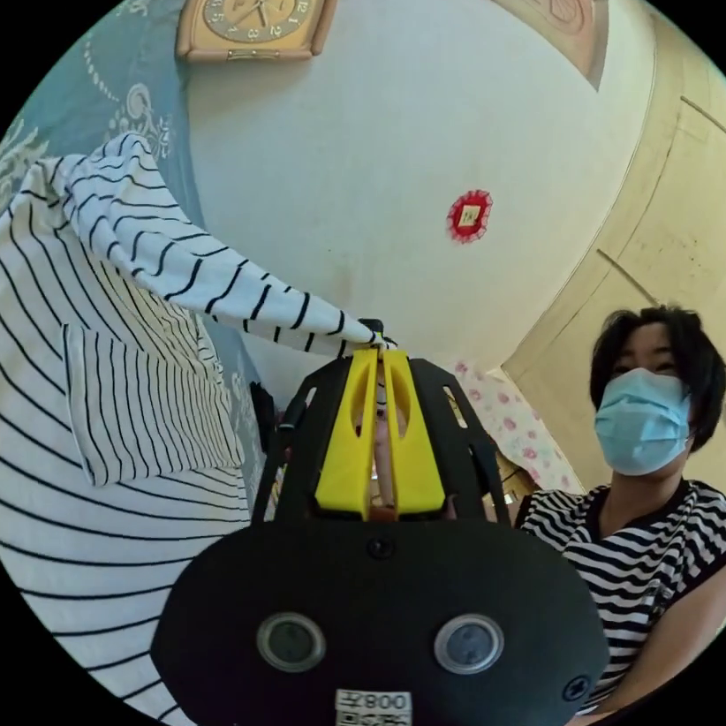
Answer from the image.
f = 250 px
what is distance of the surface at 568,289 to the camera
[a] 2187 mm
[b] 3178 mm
a
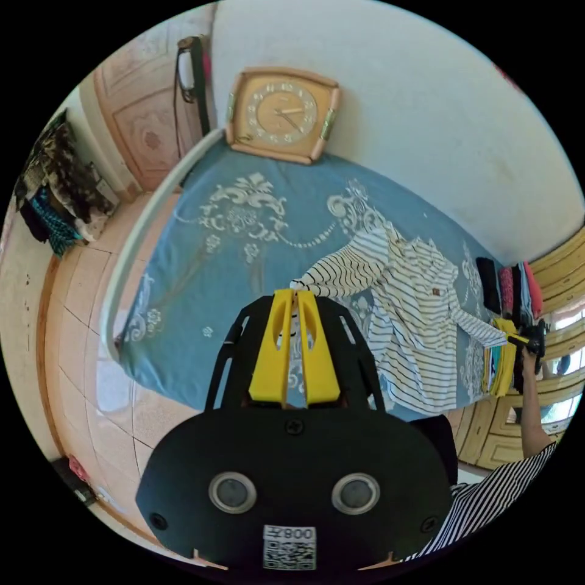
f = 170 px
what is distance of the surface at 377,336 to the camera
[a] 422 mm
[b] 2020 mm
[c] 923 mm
a
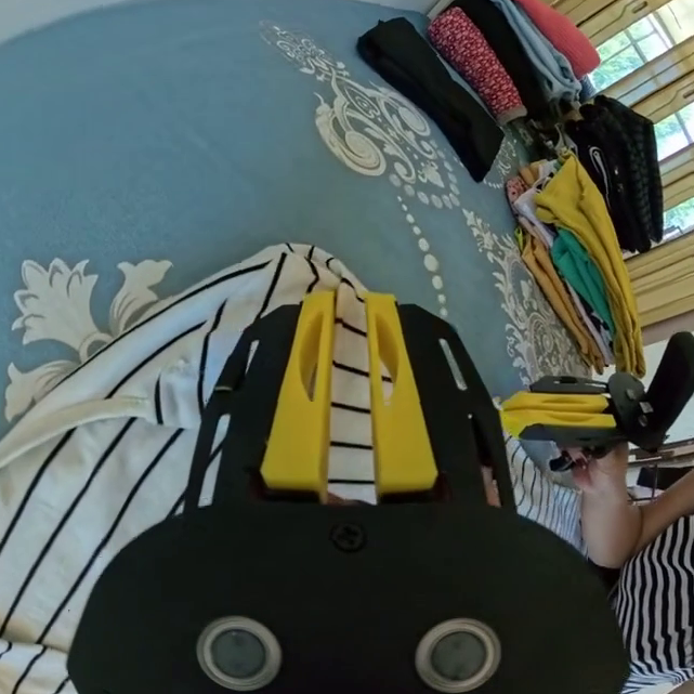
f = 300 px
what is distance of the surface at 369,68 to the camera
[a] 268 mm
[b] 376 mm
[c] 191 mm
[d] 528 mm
b
